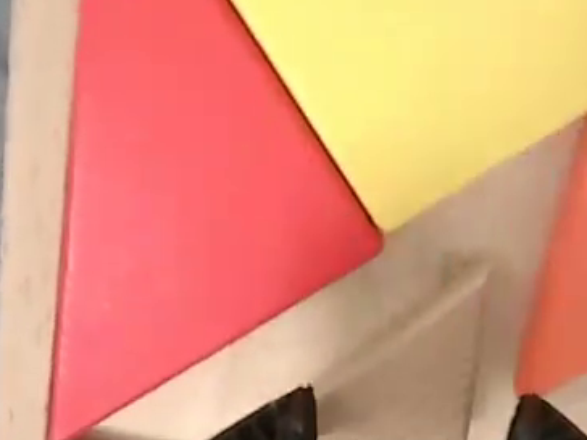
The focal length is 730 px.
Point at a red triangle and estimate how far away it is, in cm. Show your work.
Pixel: (179, 184)
Edge pixels: (67, 175), (353, 196)
Size in pixels = √((353 − 67)² + (196 − 175)²) = 287 px
Actual size ≈ 4.4 cm
Distance = focal length × actual size ÷ size in pixels = 730 × 4.4 ÷ 287 = 11.2 cm
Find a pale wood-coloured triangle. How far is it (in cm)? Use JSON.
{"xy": [415, 379], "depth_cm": 12.5}
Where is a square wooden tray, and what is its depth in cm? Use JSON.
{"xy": [31, 200], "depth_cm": 11.5}
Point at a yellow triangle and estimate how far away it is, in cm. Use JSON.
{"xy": [455, 39], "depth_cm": 10.4}
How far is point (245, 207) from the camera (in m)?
0.113
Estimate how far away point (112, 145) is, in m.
0.111
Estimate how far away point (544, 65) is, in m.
0.106
